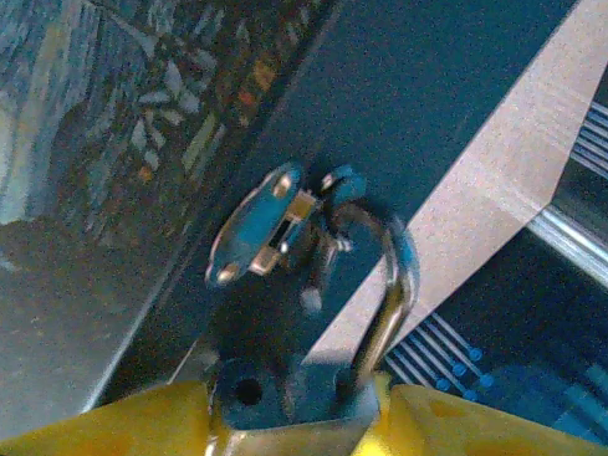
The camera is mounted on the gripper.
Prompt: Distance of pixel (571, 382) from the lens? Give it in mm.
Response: 746 millimeters

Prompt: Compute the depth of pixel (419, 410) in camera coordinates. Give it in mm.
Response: 77 millimeters

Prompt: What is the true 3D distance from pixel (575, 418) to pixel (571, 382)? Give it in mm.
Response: 52 millimeters

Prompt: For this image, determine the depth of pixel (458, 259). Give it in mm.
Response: 687 millimeters

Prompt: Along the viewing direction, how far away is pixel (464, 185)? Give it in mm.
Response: 510 millimeters

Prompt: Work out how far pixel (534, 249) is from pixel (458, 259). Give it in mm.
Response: 242 millimeters

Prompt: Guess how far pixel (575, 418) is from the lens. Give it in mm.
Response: 724 millimeters

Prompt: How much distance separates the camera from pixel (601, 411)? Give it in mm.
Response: 720 millimeters

